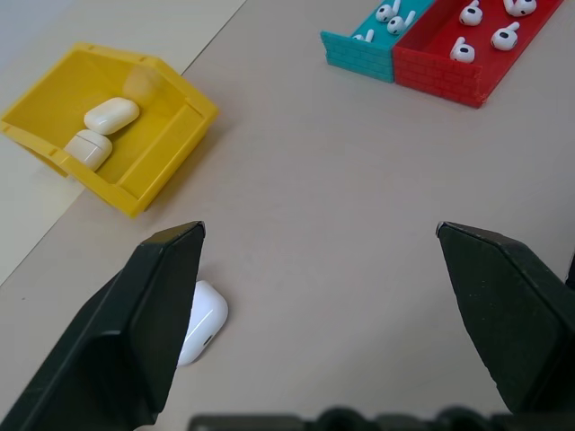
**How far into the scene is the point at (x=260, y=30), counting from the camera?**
390 millimetres.

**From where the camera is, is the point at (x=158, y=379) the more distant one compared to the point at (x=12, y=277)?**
No.

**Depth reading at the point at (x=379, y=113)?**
278 millimetres.

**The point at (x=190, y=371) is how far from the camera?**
223 millimetres.

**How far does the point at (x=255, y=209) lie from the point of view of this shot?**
271 millimetres.

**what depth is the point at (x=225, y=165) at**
304 millimetres.

